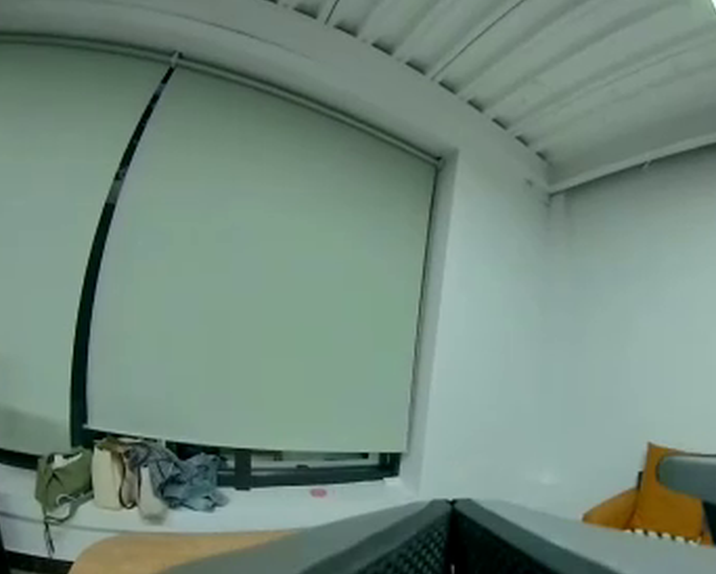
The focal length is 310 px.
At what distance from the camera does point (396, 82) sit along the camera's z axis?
5.794 feet

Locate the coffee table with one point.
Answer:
[143,568]

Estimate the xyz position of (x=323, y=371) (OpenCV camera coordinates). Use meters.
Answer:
(-0.188, 0.433, 1.623)

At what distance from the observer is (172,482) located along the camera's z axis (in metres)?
1.160

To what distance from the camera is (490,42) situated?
1451mm

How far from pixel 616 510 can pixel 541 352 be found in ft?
3.900

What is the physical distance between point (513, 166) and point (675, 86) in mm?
1180

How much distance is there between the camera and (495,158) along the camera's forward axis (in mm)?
2030

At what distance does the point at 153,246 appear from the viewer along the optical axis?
147.8 centimetres

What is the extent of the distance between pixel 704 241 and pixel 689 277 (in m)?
0.236

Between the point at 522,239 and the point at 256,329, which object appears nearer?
the point at 256,329

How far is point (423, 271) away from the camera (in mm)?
1913

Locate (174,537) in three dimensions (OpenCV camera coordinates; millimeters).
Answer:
(-678, 800, 852)

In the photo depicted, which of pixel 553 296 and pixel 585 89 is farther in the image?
pixel 553 296

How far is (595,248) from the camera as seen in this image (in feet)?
5.906

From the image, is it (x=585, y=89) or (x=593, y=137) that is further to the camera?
(x=593, y=137)

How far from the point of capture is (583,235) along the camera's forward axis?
191.7 cm

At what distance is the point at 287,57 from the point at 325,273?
3.908 ft
